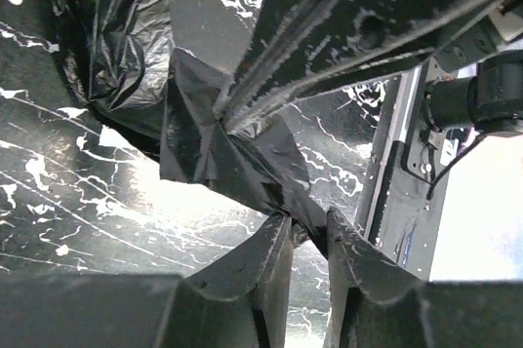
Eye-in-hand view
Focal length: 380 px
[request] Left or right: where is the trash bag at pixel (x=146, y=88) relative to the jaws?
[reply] left
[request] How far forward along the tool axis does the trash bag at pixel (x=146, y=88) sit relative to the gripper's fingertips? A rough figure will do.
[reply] about 0.14 m
